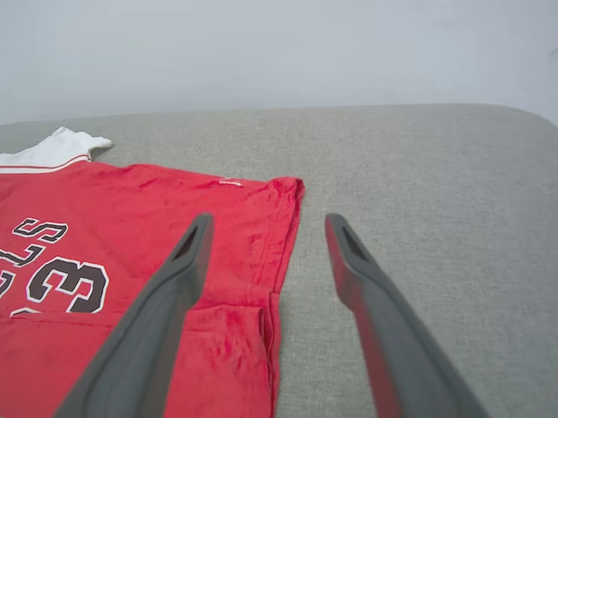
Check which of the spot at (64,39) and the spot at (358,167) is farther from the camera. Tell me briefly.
Farther: the spot at (64,39)
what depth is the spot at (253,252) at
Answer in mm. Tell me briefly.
239 millimeters from the camera.
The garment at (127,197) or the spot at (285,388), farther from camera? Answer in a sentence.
The garment at (127,197) is more distant.
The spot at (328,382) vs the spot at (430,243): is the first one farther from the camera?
No.
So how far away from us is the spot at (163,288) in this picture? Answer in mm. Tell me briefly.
72 millimeters, roughly.
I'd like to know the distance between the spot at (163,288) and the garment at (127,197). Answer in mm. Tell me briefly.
About 266 millimeters, straight-line.
